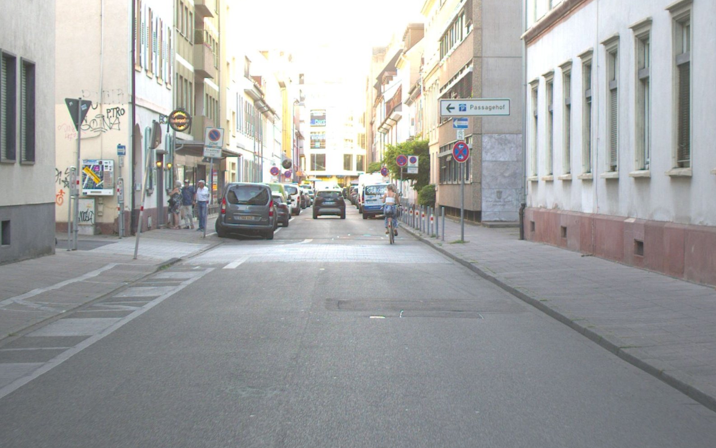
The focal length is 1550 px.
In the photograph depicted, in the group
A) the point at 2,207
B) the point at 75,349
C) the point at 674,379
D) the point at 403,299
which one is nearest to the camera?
the point at 674,379

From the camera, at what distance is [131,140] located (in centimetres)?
4551

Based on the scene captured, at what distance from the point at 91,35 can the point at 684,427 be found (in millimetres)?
36974

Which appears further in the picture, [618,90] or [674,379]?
[618,90]

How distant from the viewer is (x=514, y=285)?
25481mm

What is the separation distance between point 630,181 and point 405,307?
10388 millimetres

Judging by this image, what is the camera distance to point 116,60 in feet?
149

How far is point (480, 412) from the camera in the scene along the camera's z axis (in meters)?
11.0

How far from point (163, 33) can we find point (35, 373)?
38.2 meters

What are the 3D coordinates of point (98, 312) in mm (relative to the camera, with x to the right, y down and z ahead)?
(-3454, 1165, 20695)

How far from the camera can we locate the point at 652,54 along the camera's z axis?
2795cm

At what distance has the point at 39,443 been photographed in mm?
9567

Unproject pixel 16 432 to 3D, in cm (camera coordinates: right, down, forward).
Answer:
(-221, 134, 1008)

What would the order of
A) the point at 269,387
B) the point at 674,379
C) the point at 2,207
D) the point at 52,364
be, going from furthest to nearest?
the point at 2,207 → the point at 52,364 → the point at 674,379 → the point at 269,387

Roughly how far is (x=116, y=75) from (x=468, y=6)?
29.6 m

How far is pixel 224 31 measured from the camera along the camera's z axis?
73.6 meters

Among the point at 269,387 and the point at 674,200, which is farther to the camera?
the point at 674,200

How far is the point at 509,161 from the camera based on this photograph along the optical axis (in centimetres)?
6187

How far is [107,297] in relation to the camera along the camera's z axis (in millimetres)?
23382

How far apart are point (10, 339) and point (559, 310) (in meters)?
7.39

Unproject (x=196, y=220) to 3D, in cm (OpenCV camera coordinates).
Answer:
(-568, -13, 5477)

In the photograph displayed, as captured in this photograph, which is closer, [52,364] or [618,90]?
[52,364]

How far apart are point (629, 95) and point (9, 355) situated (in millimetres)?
18137
